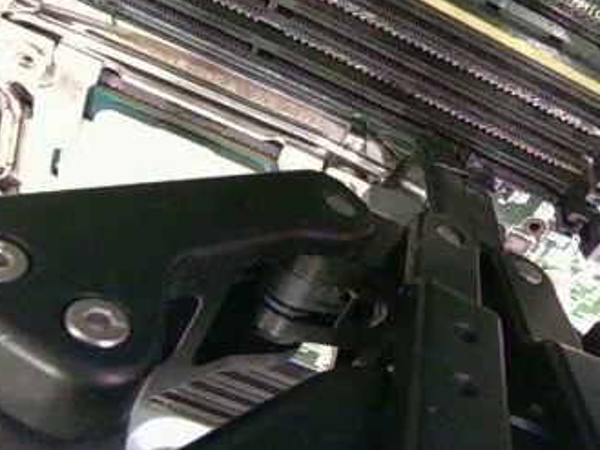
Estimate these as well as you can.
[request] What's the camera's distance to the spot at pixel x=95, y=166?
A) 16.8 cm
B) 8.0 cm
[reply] A
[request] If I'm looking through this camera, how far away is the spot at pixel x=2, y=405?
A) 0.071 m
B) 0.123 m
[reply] A
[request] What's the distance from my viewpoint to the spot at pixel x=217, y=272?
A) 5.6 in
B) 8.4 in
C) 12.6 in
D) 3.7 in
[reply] D
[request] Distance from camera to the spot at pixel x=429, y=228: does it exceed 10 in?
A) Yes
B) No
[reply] B
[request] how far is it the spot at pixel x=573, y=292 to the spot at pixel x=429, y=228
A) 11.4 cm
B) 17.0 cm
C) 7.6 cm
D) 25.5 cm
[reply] C
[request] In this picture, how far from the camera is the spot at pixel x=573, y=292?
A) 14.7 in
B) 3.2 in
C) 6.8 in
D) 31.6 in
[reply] C
